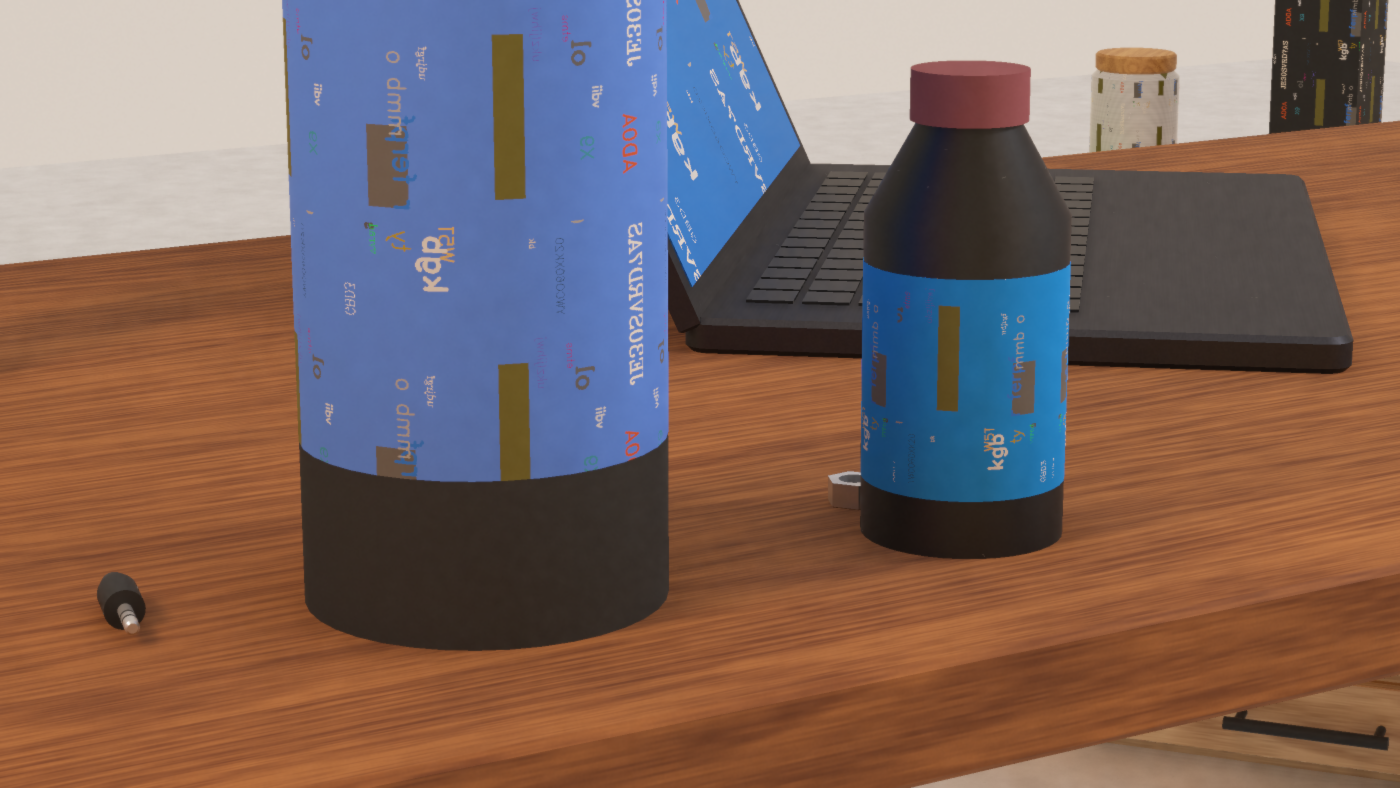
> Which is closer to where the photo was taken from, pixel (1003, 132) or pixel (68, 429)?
pixel (1003, 132)
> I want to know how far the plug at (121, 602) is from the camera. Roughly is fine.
about 659 millimeters
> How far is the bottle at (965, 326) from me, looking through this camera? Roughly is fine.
about 698 millimeters
